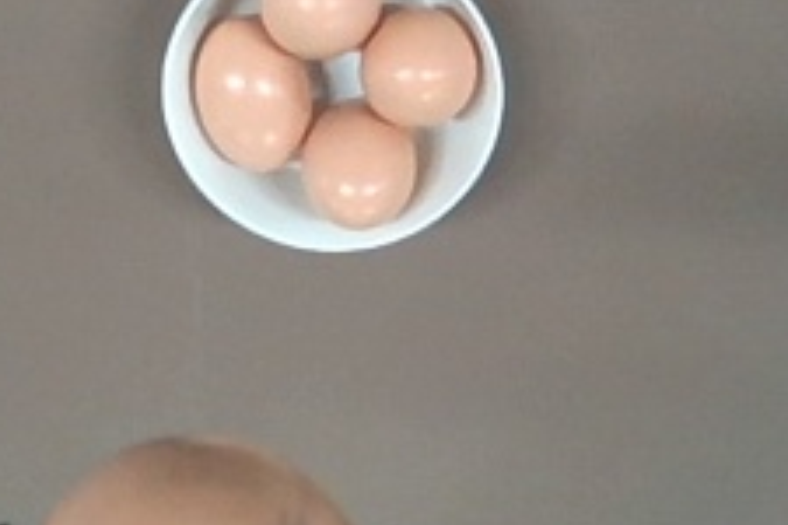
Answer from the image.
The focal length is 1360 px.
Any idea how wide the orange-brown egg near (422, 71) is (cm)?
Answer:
I'd put it at 4.0 cm.
